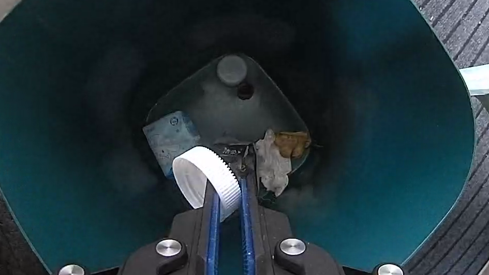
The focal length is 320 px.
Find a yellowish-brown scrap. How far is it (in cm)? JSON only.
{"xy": [293, 143], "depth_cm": 38.7}
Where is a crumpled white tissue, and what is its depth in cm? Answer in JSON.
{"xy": [275, 163], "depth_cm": 38.3}
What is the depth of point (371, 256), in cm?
14.3
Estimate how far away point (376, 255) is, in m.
0.140
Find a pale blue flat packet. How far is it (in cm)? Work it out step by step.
Pixel: (174, 134)
Edge pixels: (154, 154), (197, 132)
Apparent span = sqrt((197 - 154)^2 + (154 - 132)^2) = 48 px
Real span: about 6.0 cm
Distance from the camera = focal length * real span / apparent span = 320 * 6.0 / 48 = 40.0 cm
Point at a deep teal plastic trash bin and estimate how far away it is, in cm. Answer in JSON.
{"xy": [34, 75], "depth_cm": 18.0}
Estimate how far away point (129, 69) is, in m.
0.293
